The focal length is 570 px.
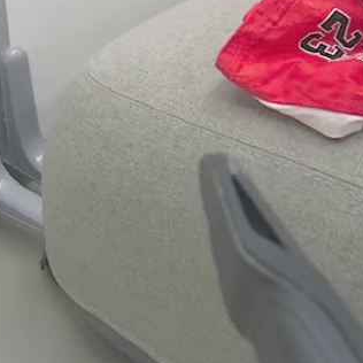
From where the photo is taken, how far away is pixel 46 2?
722 millimetres

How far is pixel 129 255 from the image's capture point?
1.478 ft

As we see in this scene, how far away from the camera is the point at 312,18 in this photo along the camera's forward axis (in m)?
0.367

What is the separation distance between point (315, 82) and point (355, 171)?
0.192 feet

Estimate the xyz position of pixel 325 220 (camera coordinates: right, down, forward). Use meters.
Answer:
(0.083, 0.021, 0.344)

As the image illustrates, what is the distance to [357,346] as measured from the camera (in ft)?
0.229

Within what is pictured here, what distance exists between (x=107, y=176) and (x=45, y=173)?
0.316 ft

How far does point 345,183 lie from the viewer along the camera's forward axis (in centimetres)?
34.1

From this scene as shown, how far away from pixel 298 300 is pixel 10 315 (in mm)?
651

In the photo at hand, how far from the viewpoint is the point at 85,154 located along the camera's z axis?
0.447 metres

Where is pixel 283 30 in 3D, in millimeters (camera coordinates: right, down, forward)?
(66, -99, 371)

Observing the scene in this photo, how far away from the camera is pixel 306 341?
0.070 m

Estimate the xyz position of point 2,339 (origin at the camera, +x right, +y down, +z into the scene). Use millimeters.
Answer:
(-205, 181, 644)

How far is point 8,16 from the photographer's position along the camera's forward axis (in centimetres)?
67.5

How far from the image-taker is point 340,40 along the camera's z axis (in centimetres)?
37.4
